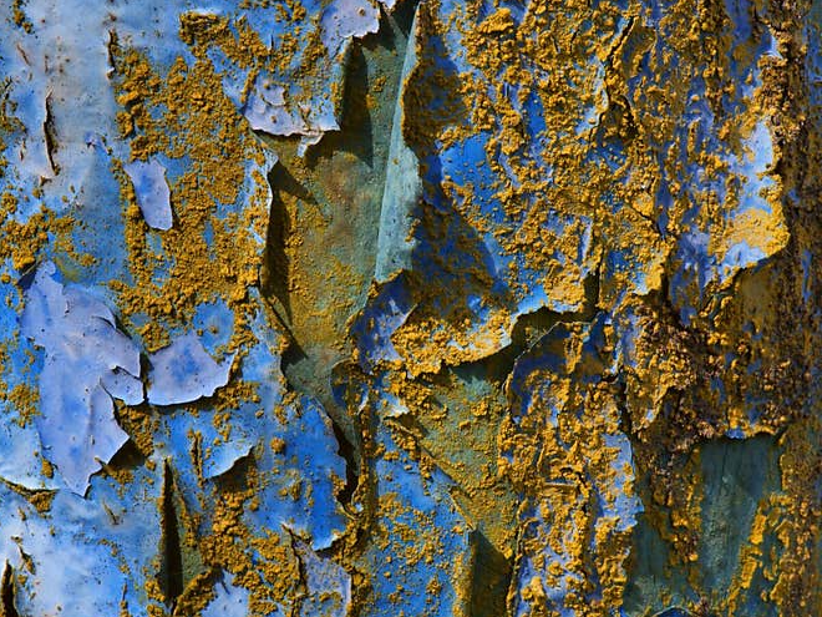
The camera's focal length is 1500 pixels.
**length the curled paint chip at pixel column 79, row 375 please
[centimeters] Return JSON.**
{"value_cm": 4.0}

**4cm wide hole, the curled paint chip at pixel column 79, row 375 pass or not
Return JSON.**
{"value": true}

